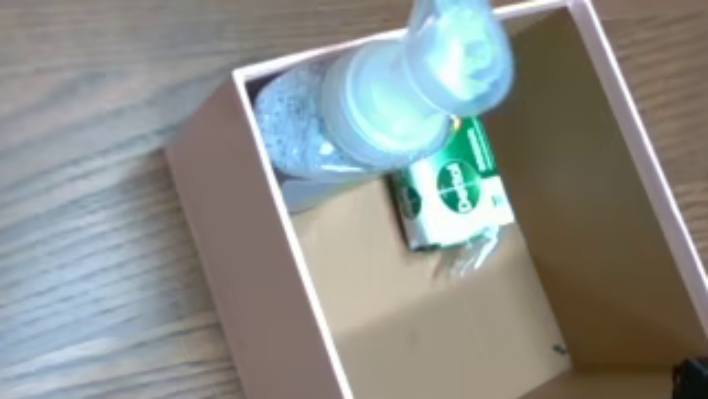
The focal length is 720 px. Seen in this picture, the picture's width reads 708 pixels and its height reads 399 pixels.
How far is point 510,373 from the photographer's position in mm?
398

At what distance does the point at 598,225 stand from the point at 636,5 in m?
0.22

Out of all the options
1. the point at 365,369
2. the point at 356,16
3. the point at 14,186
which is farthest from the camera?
the point at 356,16

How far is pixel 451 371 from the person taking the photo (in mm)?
381

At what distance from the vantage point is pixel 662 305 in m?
0.35

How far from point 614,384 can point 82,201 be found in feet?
0.89

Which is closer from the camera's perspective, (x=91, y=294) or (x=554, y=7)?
(x=91, y=294)

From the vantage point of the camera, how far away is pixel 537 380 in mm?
406

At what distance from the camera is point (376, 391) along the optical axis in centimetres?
35.9

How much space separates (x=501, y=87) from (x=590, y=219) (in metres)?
0.18

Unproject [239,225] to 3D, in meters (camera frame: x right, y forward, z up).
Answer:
(-0.043, 0.270, -0.009)

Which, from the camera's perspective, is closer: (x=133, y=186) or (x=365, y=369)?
(x=133, y=186)

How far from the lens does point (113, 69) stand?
0.33m

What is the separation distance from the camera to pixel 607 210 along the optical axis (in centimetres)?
36.1

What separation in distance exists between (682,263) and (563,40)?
117 millimetres

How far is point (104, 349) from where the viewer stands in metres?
0.30

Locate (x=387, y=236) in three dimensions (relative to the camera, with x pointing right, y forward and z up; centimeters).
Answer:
(1.7, 37.8, -1.9)

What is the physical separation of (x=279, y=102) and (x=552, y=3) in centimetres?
15.2

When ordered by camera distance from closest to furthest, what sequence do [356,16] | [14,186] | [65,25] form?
1. [14,186]
2. [65,25]
3. [356,16]

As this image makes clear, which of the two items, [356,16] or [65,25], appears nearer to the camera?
[65,25]

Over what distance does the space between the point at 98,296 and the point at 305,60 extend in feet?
0.46

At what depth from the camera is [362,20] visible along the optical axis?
1.302 feet

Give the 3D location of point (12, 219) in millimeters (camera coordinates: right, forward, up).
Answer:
(-143, 295, -8)
